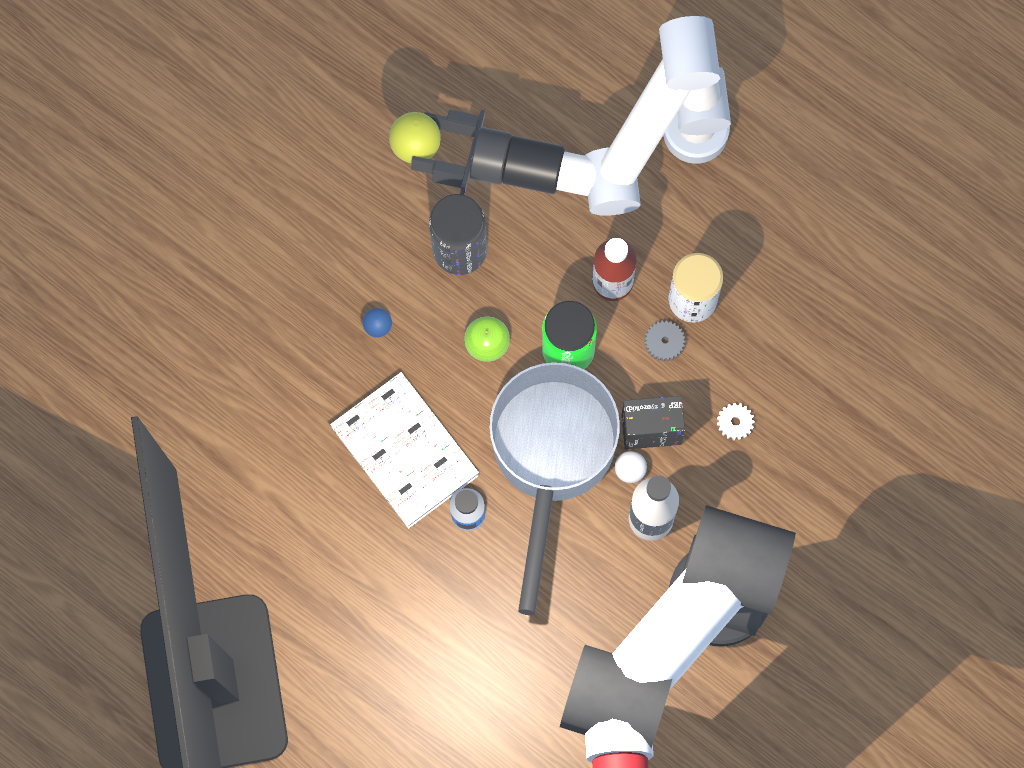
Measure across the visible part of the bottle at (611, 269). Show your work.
Physical span ≈ 5.4 cm
Opposite edges: (593, 269), (634, 269)
Span in the image = 634 − 593 = 41 px
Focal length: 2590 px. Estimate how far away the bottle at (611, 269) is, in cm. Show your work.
Distance from the camera = focal length × physical span ÷ span in the image = 2590 × 5.4 ÷ 41 = 341.1 cm
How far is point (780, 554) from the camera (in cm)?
302.8
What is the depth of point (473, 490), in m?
3.385
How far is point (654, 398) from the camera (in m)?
3.388
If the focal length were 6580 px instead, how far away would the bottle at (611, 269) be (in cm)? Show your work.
Distance from the camera = focal length × physical span ÷ span in the image = 6580 × 5.4 ÷ 41 = 866.6 cm
